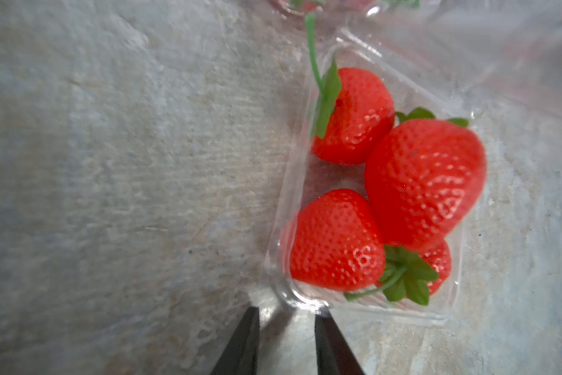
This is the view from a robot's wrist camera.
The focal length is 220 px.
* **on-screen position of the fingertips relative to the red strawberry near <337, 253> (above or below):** below
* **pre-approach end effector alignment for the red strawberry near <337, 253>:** right 1.9 centimeters, up 3.0 centimeters
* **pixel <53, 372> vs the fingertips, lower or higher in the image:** lower
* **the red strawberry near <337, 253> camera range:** 8.4 centimeters
